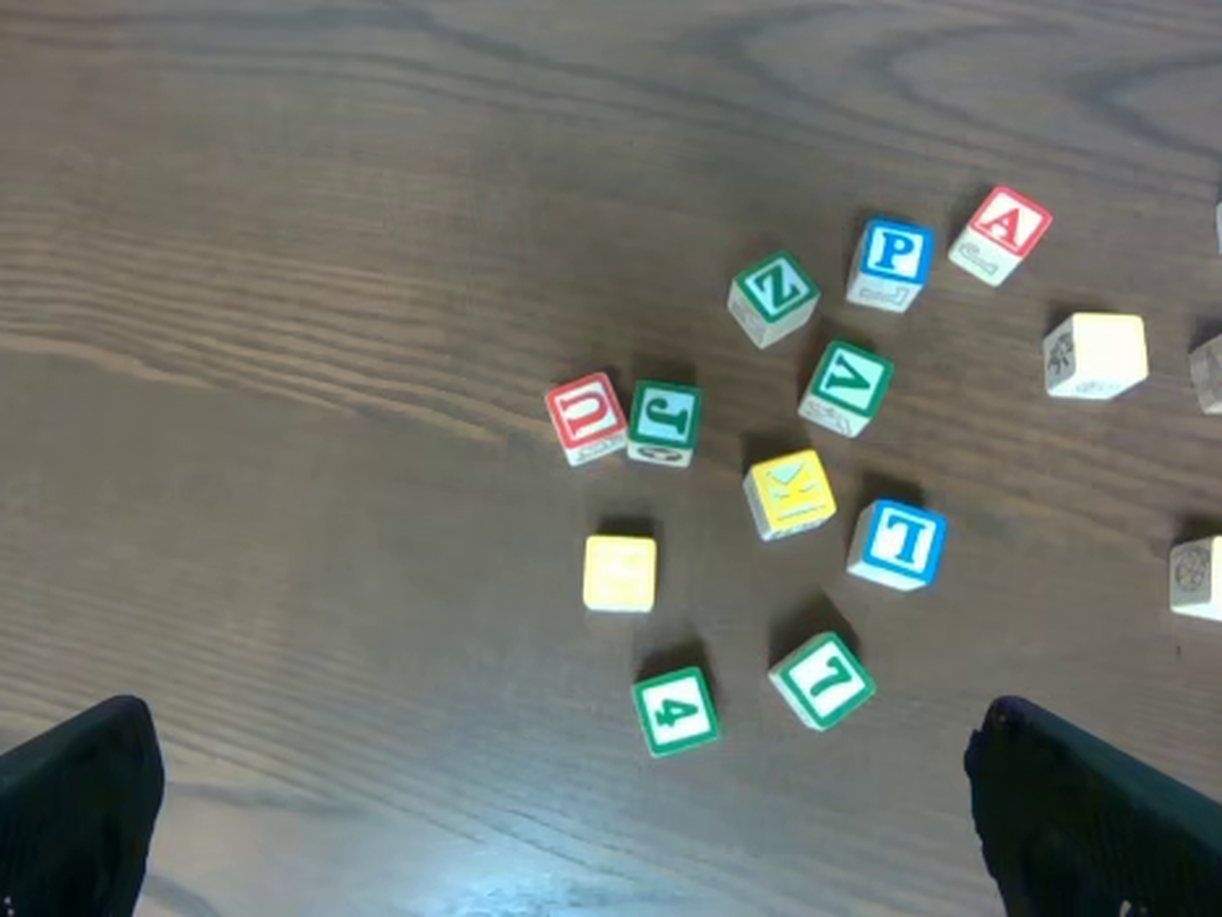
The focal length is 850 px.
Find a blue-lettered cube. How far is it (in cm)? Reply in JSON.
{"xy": [900, 537], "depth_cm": 36.2}
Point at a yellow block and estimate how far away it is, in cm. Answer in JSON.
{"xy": [616, 553], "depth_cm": 37.2}
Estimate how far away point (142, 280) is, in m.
0.468
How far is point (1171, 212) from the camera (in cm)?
42.1
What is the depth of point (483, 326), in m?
0.440
